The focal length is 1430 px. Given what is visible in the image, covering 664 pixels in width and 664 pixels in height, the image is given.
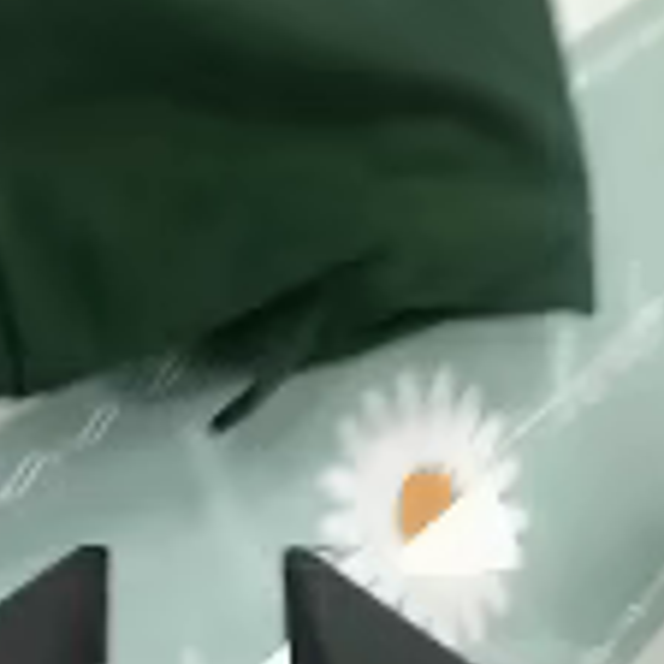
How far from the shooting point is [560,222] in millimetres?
587

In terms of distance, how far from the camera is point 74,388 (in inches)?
18.38

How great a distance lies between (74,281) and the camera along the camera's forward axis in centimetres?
43.8

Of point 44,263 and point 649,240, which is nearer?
point 44,263

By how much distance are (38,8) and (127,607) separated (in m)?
0.198

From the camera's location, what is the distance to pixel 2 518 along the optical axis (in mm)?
442

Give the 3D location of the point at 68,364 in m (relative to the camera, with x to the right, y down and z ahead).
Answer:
(-0.080, 0.010, 0.429)

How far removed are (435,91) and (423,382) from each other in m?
0.115

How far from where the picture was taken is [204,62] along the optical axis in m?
0.481

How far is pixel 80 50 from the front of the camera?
45.6cm

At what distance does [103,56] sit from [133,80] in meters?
0.013

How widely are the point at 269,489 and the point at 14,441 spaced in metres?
0.108

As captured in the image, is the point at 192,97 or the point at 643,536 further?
the point at 643,536

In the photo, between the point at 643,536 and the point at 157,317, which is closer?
the point at 157,317

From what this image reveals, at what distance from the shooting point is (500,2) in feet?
1.900

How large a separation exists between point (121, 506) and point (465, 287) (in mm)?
163

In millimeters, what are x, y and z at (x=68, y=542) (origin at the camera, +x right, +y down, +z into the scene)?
(-86, 69, 458)

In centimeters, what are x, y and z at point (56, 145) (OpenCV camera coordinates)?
(-8.8, -6.0, 45.0)

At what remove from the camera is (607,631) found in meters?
0.641

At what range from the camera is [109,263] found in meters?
0.447

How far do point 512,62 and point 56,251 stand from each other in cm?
22.2
